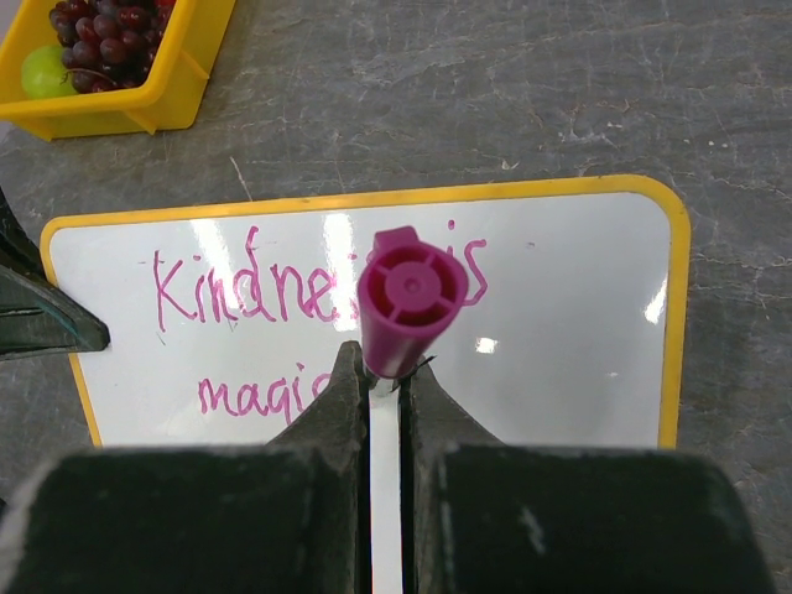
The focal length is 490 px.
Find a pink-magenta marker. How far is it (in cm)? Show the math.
Location: (413, 285)
Opposite edges: (361, 277), (440, 334)
Apparent size = sqrt((440 - 361)^2 + (334 - 277)^2) = 97 px
True size: about 1.3 cm
Depth = focal length * true size / apparent size = 490 * 1.3 / 97 = 6.6 cm
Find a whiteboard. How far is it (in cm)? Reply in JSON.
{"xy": [227, 306], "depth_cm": 22.2}
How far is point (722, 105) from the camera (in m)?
0.301
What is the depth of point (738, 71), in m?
0.305
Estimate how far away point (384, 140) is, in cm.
37.6
